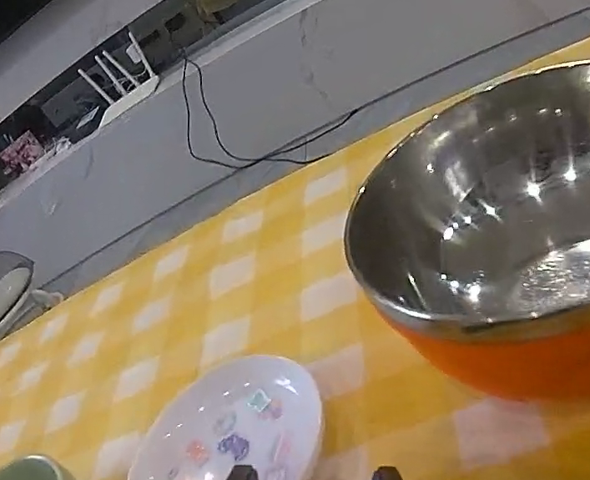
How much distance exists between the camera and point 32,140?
1.87m

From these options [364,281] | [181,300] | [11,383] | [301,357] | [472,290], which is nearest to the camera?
[364,281]

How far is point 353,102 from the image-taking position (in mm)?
1528

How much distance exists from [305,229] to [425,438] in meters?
0.18

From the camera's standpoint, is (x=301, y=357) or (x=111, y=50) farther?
(x=111, y=50)

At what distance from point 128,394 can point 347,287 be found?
13.5cm

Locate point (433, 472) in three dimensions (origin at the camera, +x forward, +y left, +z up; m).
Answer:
(0.188, -0.045, -0.074)

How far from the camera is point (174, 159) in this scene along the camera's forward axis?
1.63 m

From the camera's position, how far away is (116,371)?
13.80 inches

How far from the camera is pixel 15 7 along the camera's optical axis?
153.5cm

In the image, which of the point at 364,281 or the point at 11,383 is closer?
the point at 364,281

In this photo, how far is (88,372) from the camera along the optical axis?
369 mm

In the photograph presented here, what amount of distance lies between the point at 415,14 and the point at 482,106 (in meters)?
1.30

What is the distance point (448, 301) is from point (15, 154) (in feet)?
6.48

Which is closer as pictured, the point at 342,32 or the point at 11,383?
the point at 11,383

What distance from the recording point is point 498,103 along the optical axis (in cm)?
20.5

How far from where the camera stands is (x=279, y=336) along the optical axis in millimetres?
291

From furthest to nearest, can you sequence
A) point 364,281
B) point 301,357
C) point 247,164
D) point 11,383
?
point 247,164 → point 11,383 → point 301,357 → point 364,281

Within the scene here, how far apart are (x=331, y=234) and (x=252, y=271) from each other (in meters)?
0.05

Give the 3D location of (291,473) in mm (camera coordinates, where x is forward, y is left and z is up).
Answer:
(211, 2, -82)

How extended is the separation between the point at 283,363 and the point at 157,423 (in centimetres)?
6.6

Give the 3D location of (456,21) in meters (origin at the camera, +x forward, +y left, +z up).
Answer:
(1.396, -0.374, 0.530)

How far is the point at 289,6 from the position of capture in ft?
4.90
